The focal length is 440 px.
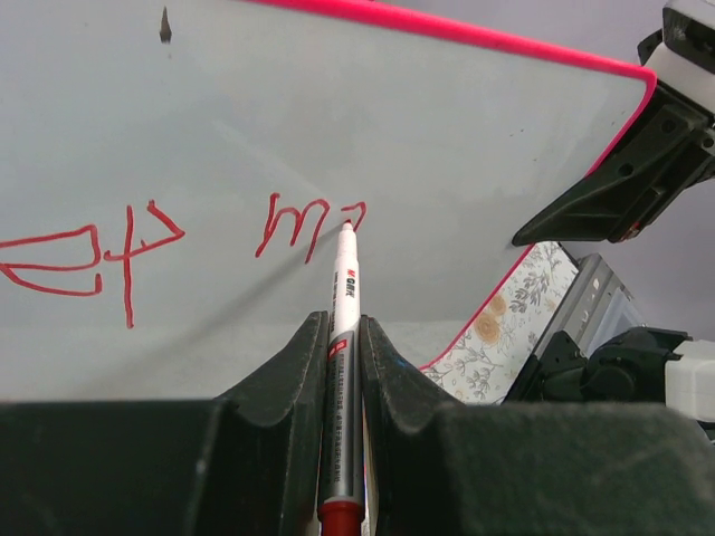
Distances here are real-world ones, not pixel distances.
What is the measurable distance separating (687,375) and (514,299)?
0.683ft

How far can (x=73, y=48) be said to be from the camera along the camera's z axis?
10.1 centimetres

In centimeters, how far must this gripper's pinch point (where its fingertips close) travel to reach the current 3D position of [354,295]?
1.1

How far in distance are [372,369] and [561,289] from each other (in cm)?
59.0

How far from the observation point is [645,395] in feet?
1.265

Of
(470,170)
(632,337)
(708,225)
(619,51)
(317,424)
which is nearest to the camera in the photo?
(317,424)

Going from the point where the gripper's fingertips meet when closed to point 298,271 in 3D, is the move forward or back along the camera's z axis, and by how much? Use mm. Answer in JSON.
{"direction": "forward", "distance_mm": 57}

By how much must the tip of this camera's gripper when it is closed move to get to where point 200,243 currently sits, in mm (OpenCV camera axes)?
(-54, -28, 14)

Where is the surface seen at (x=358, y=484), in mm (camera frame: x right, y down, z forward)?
(2, 43, 89)

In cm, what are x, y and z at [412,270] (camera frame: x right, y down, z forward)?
(3.9, -0.1, 26.5)

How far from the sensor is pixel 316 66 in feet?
0.440

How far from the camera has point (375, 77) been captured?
148 mm

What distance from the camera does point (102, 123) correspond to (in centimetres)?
11.6

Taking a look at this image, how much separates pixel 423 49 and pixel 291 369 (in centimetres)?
11.8

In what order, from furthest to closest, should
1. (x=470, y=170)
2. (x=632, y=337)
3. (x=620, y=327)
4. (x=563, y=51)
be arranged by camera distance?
(x=620, y=327), (x=632, y=337), (x=470, y=170), (x=563, y=51)

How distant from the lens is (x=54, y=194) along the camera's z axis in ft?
0.404

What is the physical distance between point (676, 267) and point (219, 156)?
70.6 cm

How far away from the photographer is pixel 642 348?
0.391 m

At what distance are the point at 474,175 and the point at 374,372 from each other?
158 mm

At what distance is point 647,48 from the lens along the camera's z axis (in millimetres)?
337

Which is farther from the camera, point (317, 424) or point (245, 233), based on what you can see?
point (245, 233)

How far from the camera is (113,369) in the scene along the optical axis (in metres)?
0.189

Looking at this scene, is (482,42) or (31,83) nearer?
(31,83)

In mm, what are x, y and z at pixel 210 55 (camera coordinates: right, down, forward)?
(-37, -58, 116)

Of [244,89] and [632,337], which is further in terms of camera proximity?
[632,337]

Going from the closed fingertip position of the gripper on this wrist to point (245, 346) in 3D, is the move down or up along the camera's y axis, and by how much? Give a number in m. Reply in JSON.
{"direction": "down", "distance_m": 0.021}

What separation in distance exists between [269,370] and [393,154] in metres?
0.117
